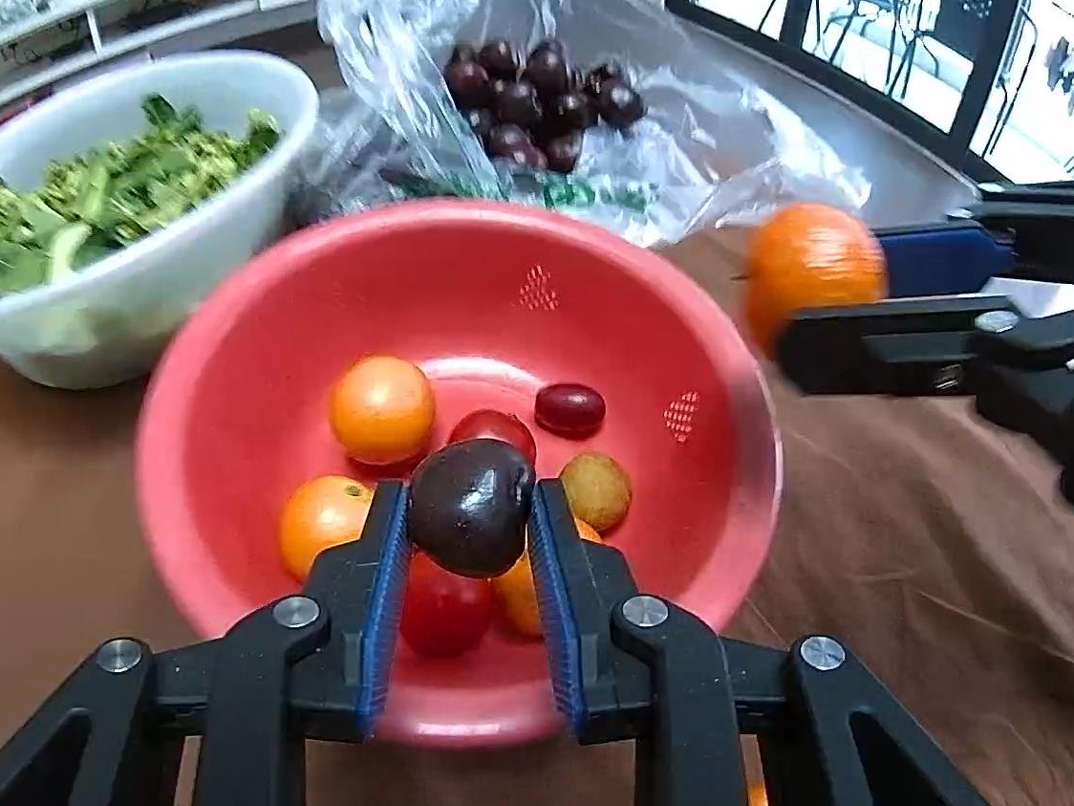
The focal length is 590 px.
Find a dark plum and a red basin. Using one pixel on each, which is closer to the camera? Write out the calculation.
Dark plum: pixel (472, 521), depth ≈ 10.8 cm
Red basin: pixel (257, 348), depth ≈ 20.1 cm
Compare the depths: 10.8 < 20.1
Closer to the camera: dark plum
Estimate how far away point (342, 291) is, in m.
0.228
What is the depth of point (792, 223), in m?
0.117
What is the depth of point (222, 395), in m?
0.184
